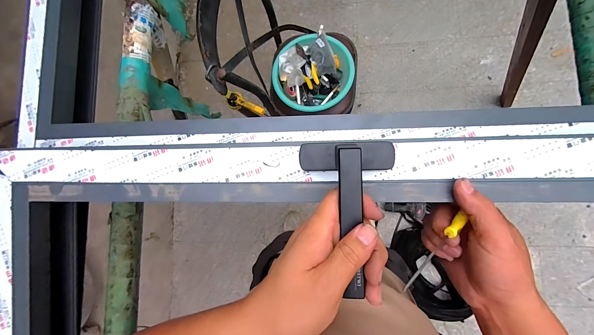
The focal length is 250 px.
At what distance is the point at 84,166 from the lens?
320mm

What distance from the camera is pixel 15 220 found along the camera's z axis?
12.98 inches

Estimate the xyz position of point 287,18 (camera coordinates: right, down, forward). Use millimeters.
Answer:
(-62, -980, 1653)

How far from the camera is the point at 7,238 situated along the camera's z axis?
33.6 cm

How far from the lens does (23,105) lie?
0.397 m

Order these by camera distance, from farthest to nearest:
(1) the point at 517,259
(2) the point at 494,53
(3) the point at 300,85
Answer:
(2) the point at 494,53
(3) the point at 300,85
(1) the point at 517,259

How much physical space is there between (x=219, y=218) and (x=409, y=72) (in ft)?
4.718

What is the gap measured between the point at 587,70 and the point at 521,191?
1.062 feet

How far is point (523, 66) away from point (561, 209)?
0.888 meters

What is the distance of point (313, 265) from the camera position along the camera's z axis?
204mm

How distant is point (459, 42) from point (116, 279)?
187.9cm

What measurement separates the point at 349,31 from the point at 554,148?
1548mm

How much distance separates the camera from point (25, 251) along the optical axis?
0.330 m

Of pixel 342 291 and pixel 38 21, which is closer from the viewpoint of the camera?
pixel 342 291

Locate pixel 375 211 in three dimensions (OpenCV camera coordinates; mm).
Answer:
(71, 40, 227)

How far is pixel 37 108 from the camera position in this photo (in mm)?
402

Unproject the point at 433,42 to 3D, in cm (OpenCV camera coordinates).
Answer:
(81.4, -74.0, 149.2)

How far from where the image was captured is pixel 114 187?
31.6 cm

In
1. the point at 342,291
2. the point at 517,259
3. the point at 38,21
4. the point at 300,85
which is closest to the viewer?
the point at 342,291

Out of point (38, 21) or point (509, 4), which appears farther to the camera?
point (509, 4)

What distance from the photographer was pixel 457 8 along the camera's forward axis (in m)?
1.526

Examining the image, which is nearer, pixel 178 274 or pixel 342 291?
pixel 342 291

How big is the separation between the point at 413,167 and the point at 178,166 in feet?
0.896
